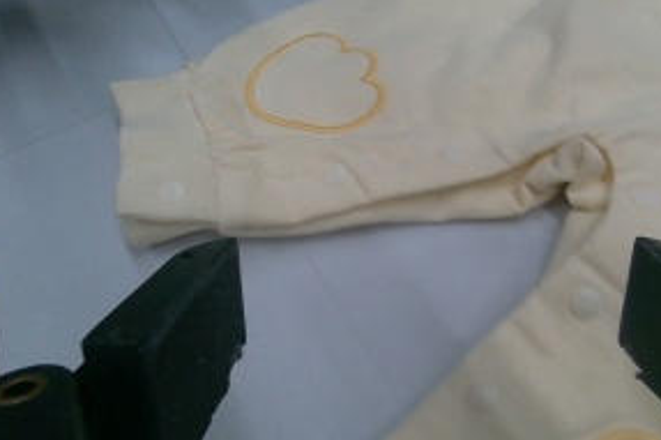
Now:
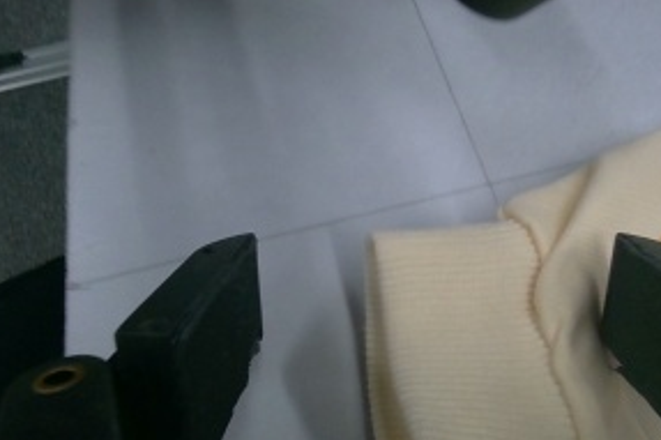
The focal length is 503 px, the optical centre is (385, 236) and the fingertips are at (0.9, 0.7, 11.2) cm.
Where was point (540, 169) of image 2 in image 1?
[212, 44]
